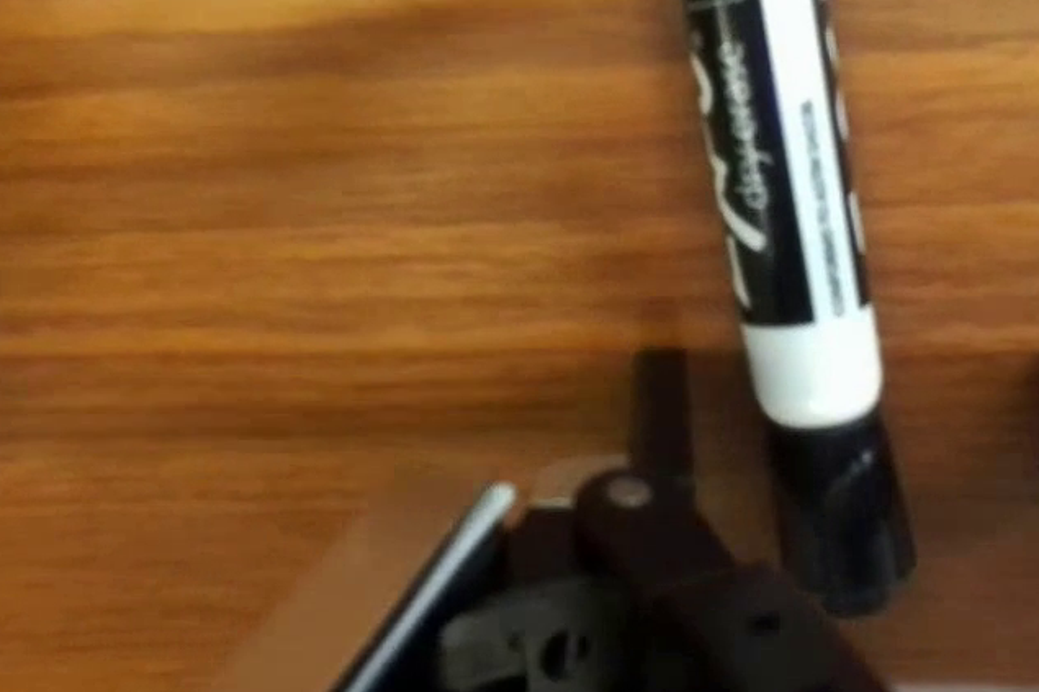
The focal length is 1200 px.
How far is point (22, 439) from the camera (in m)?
0.179
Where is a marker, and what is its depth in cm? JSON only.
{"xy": [769, 61], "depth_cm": 15.1}
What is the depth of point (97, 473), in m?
0.179
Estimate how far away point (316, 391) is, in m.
0.175
